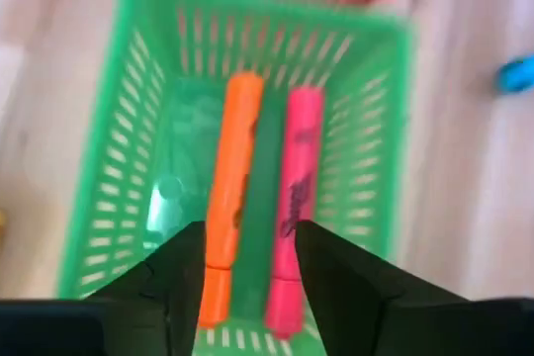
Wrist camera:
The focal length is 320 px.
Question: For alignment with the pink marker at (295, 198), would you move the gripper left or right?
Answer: Right.

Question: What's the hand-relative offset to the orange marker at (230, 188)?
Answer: Left 0.007 metres / up 0.000 metres / forward 0.045 metres.

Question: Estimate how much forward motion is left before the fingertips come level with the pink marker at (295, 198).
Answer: 0.042 metres.

